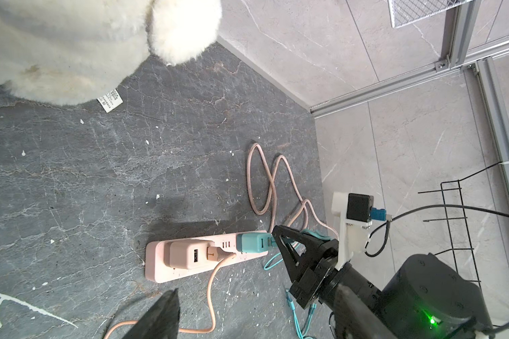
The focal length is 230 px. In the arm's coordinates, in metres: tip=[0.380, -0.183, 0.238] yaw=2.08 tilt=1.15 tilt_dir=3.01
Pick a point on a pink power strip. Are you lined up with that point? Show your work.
Pink power strip: at (159, 272)
Spot straight below the gripper: (77, 281)
Error right in the image ≈ 0.070 m
Error up in the image ≈ 0.007 m
Image right, in the arm's axes = (cos(yaw), sin(yaw)) = (cos(2.08), sin(2.08)) = (-0.487, 0.873)
Image up, in the arm's axes = (-sin(yaw), cos(yaw)) = (-0.873, -0.487)
Move = error right × image right + error up × image up = 0.070 × (-0.487, 0.873) + 0.007 × (-0.873, -0.487) = (-0.040, 0.058) m
Goal = tip + move = (0.380, -0.183) + (-0.040, 0.058) = (0.340, -0.125) m
Distance to move = √((-0.040)² + 0.058²) = 0.070 m
Lined up (within 0.02 m)? 0.070 ≥ 0.02, so no
